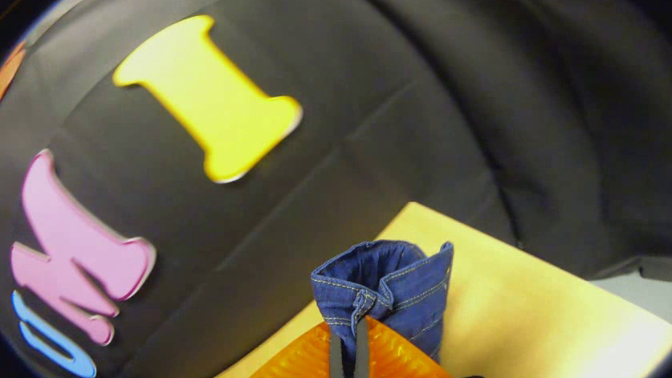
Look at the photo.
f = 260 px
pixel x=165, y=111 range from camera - 0.307 m.
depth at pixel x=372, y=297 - 0.119 m.
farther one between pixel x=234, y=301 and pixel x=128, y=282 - Pixel x=234, y=301.
